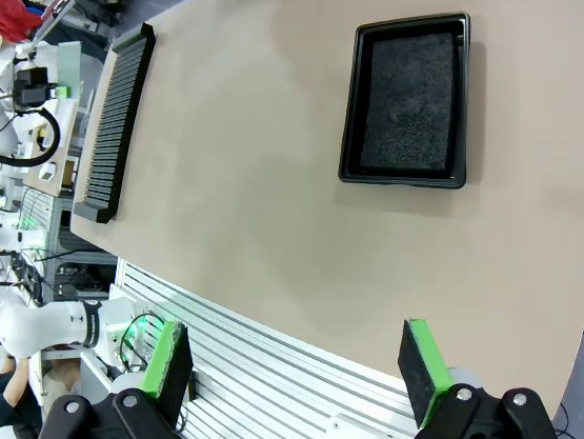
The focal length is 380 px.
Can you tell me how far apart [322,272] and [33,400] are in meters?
2.601

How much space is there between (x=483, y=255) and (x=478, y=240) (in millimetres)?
15

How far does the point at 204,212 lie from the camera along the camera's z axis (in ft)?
1.938

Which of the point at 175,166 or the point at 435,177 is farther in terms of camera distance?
the point at 175,166

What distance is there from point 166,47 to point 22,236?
1502mm

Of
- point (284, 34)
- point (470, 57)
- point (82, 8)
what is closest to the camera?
point (470, 57)

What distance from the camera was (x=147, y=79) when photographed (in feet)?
2.586

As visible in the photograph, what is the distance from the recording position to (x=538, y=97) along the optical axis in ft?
0.985

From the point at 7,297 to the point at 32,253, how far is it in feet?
3.822

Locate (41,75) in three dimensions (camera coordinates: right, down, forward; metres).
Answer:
(-0.530, -0.308, 0.638)

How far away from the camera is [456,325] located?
0.333m

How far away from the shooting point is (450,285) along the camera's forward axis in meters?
0.343

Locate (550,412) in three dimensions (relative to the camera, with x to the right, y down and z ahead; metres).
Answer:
(0.242, 0.177, 0.259)

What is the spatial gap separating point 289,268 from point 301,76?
25.9 cm

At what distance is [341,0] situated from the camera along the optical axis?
462mm

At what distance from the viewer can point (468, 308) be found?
328mm

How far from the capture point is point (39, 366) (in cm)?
174.2

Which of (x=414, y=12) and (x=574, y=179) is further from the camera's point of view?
(x=414, y=12)

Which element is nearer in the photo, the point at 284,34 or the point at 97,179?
the point at 284,34

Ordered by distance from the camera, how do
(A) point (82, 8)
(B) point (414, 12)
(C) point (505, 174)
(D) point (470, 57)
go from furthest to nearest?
(A) point (82, 8), (B) point (414, 12), (D) point (470, 57), (C) point (505, 174)

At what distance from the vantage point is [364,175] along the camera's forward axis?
1.280ft

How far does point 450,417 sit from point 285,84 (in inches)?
19.43

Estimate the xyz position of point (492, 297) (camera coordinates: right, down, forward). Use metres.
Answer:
(0.188, 0.072, 0.315)
